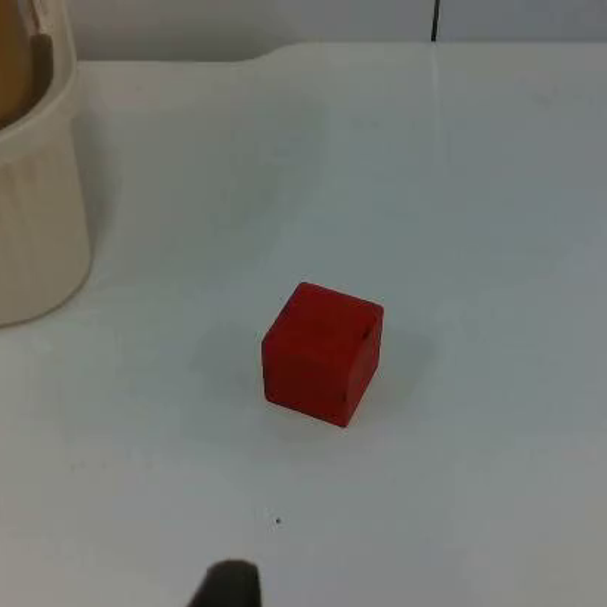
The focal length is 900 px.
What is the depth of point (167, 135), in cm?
65.7
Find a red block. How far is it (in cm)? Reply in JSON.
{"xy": [321, 355], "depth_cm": 44.0}
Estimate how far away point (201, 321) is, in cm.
53.0
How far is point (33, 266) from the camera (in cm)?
50.3
